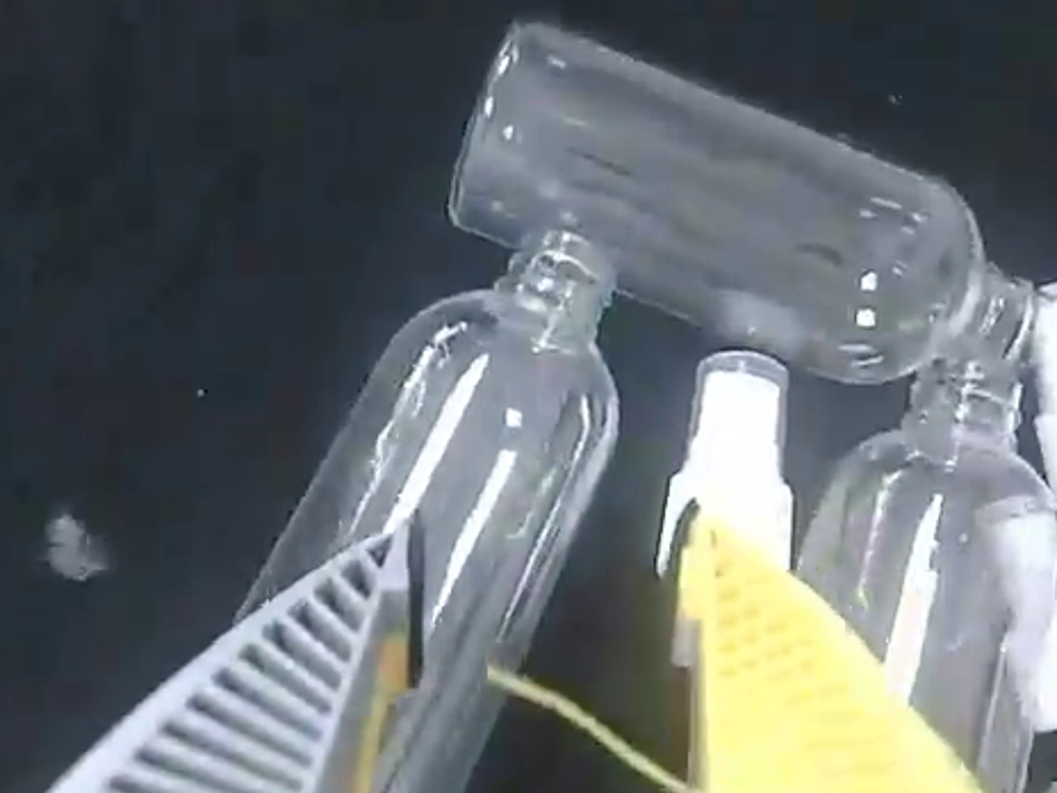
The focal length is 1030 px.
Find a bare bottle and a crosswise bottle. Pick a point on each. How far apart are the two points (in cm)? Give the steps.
Bare bottle: at (459, 459), depth: about 15.9 cm
Crosswise bottle: at (720, 208), depth: about 18.0 cm
Gap in the image plane: about 6.1 cm
Depth gap = 18.0 - 15.9 = 2.1 cm
Distance = sqrt(gap in the image plane^2 + depth gap^2) = sqrt(6.1^2 + 2.1^2) = 6.5 cm
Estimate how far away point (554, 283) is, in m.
0.17
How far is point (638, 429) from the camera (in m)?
0.20
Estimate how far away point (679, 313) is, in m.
0.19
